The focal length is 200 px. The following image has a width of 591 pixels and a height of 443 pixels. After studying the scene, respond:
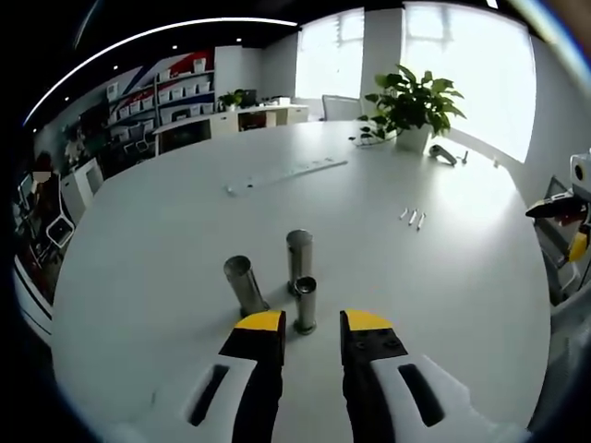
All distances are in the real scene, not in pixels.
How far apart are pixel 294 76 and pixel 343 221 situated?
435.9 cm

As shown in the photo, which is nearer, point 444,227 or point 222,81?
point 444,227

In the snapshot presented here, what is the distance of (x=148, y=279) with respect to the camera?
0.169 m

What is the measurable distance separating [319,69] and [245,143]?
334.7 cm

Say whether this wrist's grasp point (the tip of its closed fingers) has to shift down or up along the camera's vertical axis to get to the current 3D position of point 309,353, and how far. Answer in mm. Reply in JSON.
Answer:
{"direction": "down", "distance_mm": 43}

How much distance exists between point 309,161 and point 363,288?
35.8cm

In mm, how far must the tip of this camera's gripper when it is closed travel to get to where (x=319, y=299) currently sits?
60

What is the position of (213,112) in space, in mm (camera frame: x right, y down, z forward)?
(-2185, -2596, 3526)

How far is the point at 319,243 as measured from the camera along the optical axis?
23.6 cm

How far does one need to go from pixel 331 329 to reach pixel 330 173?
1.065 ft

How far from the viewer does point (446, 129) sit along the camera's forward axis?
0.564 m

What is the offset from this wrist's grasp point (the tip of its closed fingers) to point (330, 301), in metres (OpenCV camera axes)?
(0.016, 0.012, 0.057)

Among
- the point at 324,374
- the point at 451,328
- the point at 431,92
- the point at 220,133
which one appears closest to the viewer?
the point at 324,374

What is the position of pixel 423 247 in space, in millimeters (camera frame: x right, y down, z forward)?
(155, 30, 232)

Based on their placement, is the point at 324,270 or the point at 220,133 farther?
the point at 220,133

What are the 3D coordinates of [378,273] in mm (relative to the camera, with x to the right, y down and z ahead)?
(75, 52, 200)

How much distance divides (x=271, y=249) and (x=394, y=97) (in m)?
0.725

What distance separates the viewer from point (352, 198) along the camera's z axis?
0.324 meters

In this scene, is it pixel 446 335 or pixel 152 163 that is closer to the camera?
pixel 446 335

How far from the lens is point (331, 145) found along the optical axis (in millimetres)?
602

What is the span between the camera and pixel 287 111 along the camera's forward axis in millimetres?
2616

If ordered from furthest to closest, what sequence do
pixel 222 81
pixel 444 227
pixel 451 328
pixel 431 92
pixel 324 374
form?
pixel 222 81
pixel 431 92
pixel 444 227
pixel 451 328
pixel 324 374

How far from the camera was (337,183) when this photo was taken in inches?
14.63

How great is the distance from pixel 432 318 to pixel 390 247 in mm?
106

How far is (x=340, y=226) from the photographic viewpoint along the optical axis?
0.263 m

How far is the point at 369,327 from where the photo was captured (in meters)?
0.084

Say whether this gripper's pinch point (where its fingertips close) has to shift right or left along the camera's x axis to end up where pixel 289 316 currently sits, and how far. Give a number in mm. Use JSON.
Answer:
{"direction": "left", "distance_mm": 21}
